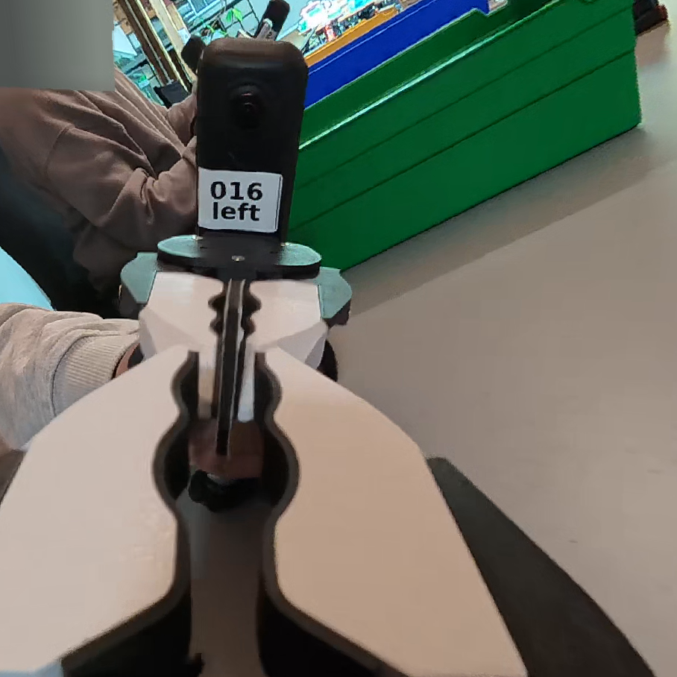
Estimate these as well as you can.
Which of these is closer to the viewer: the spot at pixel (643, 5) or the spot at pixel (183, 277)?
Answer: I'd say the spot at pixel (183, 277).
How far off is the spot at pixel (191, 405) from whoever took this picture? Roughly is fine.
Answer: Its depth is about 0.12 m.
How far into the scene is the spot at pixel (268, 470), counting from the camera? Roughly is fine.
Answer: Looks like 0.11 m.
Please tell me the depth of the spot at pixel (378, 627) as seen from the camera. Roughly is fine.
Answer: Depth: 0.07 m.
